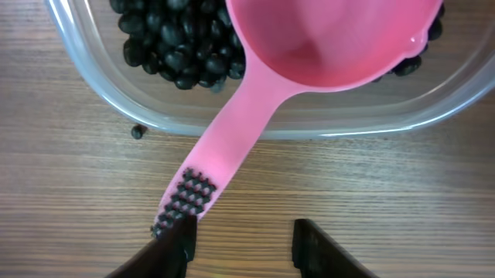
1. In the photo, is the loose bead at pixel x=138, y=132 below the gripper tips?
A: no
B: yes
A
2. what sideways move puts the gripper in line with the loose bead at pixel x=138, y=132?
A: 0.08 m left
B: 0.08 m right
A
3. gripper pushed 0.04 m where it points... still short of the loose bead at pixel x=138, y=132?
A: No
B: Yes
B
